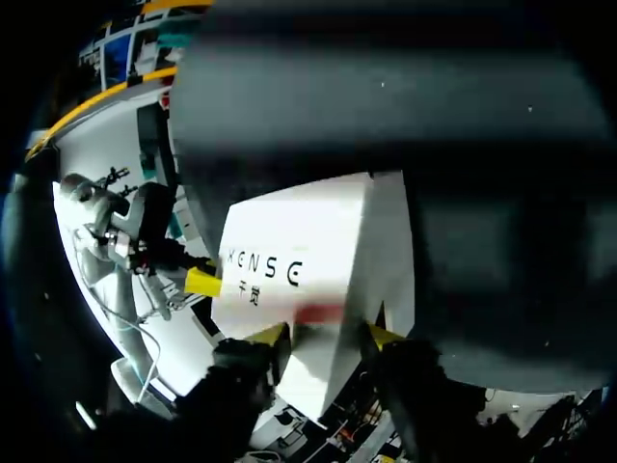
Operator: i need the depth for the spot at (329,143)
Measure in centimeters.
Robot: 15.0 centimeters.
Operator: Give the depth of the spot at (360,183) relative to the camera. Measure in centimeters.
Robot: 9.6 centimeters.
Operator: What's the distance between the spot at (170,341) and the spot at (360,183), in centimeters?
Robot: 360.8 centimeters.
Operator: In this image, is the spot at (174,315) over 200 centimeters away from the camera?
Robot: Yep.
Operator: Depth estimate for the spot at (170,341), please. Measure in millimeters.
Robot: 2269 millimeters.
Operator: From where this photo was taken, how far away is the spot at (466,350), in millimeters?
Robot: 141 millimeters.
